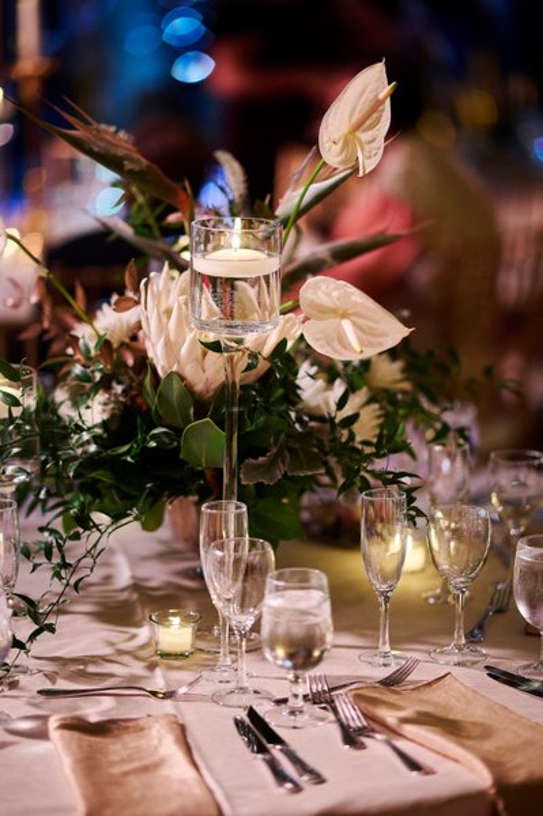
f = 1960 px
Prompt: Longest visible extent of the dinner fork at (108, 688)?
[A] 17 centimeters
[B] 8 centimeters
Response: A

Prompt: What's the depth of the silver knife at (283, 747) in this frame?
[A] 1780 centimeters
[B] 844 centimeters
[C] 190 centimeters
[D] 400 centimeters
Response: C

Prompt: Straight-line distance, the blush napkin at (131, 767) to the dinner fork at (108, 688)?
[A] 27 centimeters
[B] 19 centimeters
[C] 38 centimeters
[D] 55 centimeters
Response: B

